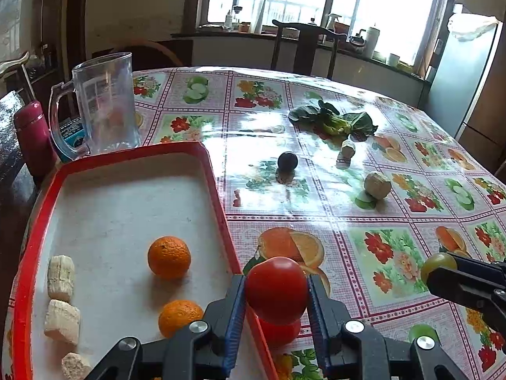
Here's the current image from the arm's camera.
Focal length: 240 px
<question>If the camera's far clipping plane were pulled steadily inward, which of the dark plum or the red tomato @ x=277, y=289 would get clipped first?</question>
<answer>The dark plum</answer>
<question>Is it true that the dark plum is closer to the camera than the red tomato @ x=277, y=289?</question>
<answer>No</answer>
